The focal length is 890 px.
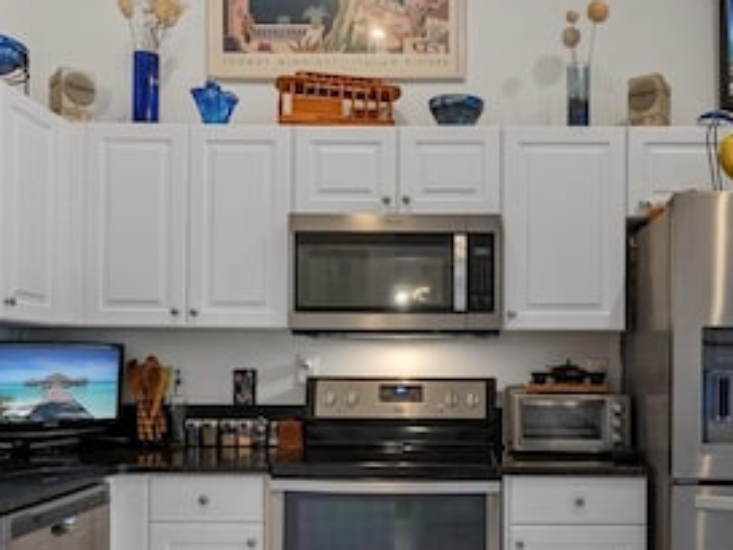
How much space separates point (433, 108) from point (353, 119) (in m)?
0.31

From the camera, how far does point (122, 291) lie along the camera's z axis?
11.4 feet

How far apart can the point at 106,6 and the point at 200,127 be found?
835 millimetres

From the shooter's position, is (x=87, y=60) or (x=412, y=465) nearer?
(x=412, y=465)

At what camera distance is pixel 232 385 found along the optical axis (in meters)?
3.73

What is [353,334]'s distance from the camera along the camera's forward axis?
3.49 meters

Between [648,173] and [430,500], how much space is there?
1.45 m

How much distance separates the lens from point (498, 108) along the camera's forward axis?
372 cm

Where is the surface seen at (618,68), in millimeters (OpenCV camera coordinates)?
(1053, -850, 3697)

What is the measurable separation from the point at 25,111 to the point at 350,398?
1498 millimetres

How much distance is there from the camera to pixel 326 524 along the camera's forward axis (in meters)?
2.96

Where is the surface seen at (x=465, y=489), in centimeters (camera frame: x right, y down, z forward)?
(34, 72, 292)

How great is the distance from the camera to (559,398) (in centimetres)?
315

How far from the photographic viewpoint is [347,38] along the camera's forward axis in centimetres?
381

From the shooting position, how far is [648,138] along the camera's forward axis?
130 inches

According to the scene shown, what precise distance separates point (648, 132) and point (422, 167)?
2.79 ft

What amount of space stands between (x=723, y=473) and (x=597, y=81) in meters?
1.77

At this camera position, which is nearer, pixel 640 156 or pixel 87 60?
pixel 640 156

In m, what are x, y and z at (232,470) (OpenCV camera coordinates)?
(-0.45, 0.66, 3.01)

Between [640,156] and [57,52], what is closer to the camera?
[640,156]

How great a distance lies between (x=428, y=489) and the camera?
2.93 meters
